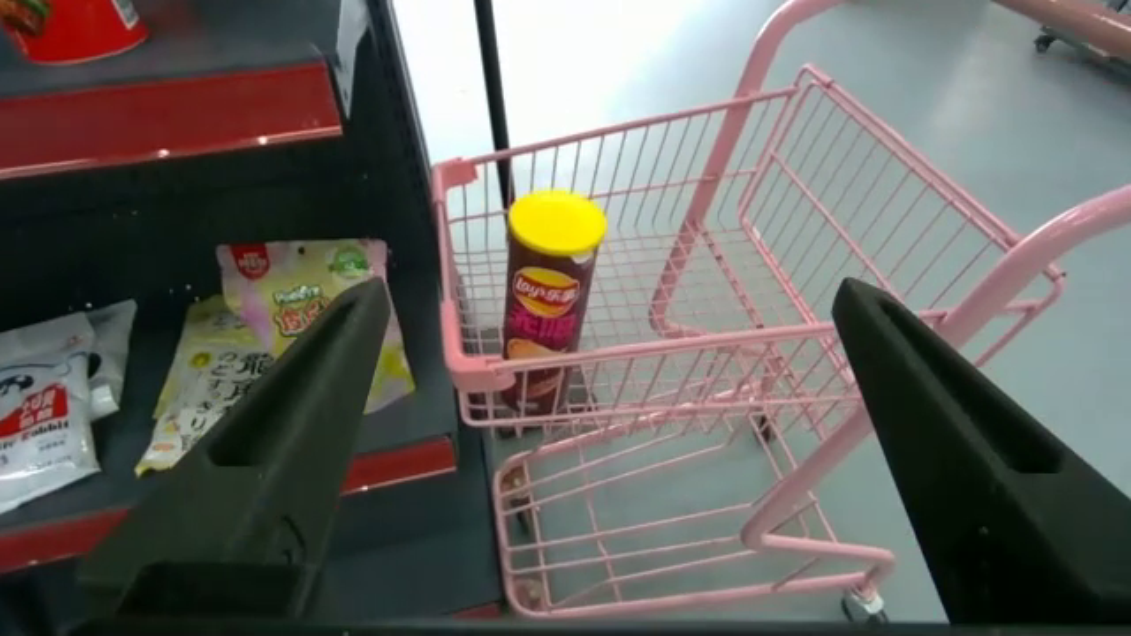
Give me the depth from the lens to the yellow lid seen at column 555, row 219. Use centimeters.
40.4 centimeters.
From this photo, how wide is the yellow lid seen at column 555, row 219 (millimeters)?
67 millimeters.
